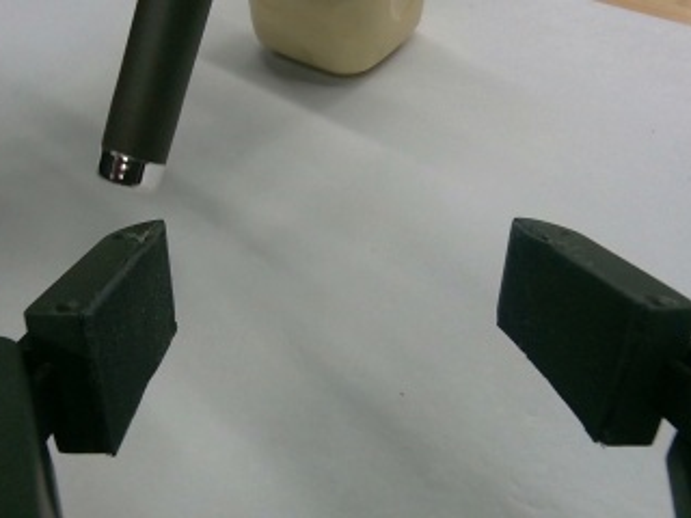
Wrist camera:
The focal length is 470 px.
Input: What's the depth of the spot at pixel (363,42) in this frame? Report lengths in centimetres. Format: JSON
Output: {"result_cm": 24.5}
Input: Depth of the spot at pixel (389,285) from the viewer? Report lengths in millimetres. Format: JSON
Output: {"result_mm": 183}
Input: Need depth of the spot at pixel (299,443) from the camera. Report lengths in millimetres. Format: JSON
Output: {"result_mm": 146}
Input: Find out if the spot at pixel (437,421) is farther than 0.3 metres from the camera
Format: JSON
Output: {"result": false}
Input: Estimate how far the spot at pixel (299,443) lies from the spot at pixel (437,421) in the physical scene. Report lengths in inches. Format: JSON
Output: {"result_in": 1.7}
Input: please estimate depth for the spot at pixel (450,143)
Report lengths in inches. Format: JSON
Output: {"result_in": 9.3}
